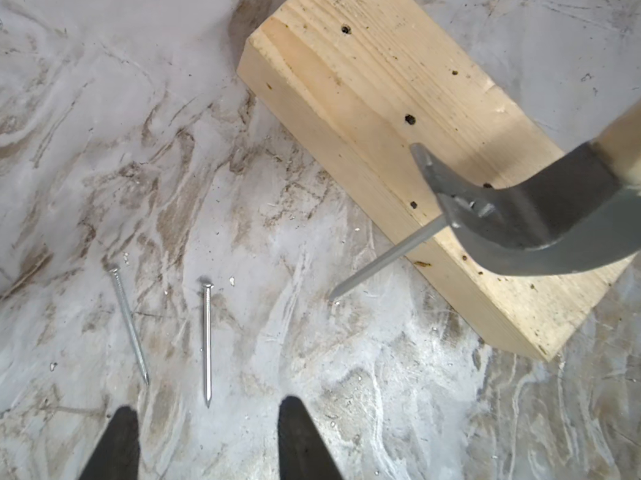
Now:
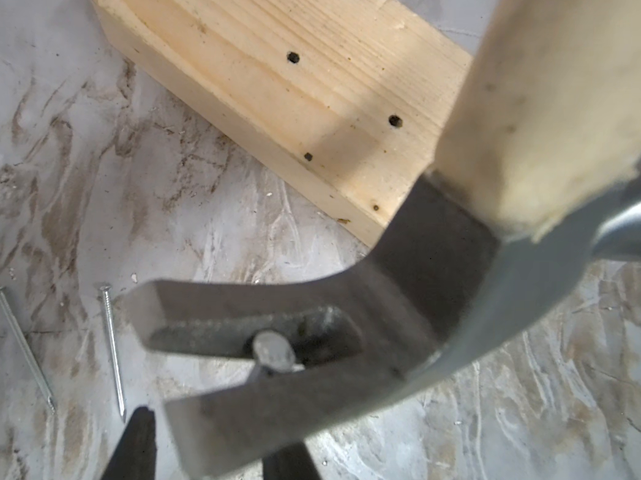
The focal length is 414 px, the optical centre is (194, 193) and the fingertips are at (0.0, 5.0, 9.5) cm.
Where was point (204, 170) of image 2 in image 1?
[304, 198]
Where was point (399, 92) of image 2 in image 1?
[494, 165]
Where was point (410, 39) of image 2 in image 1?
[507, 122]
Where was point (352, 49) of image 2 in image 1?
[460, 121]
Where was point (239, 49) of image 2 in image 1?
[366, 104]
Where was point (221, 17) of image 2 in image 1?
[355, 75]
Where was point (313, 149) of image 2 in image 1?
[419, 199]
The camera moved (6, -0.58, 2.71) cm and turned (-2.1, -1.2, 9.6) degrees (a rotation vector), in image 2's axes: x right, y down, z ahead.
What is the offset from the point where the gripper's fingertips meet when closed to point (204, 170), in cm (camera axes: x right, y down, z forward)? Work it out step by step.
Same point in image 1: (304, 198)
Lens distortion: small
Corrected for the turn = (304, 198) rotated by (2.1, 1.2, -9.6) degrees = (311, 164)
Disparity in x = 311 - 204 = 107 px
Pixels from centre = 311 - 194 = 117 px
Depth = (focal length * move right - pixels from centre * move ahead) / disparity = (414 * 6 - 117 * 2.71) / 107 = (2484 - 317.07) / 107 = 2166.93 / 107 = 20.3 cm
Right of the camera = (x - centre x) * depth / focal length = (204 - 194) * 20.3 / 414 = 0.5 cm
Down from the camera = (y - centre y) * depth / focal length = (170 - 193) * 20.3 / 414 = -1.1 cm
Offset = (right, down, depth) - fingertips = (0.5, -1.1, 20.3) - (0.0, 5.0, 9.5) = (0.5, -6.1, 10.8) cm
Between the fingers? no
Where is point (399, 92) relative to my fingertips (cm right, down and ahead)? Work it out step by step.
Same point in image 1: (494, 165)
Lens distortion: small
Corrected for the turn = (494, 165) rotated by (2.1, 1.2, -9.6) degrees = (499, 98)
Disparity in x = 499 - 399 = 100 px
Pixels from centre = 499 - 194 = 305 px
Depth = (focal length * move right - pixels from centre * move ahead) / disparity = (414 * 6 - 305 * 2.71) / 100 = (2484 - 826.55) / 100 = 1657.45 / 100 = 16.6 cm
Right of the camera: about 8.2 cm
Down from the camera: about -3.8 cm
Offset = (right, down, depth) - fingertips = (8.2, -3.8, 16.6) - (0.0, 5.0, 9.5) = (8.2, -8.8, 7.1) cm
Between the fingers? no
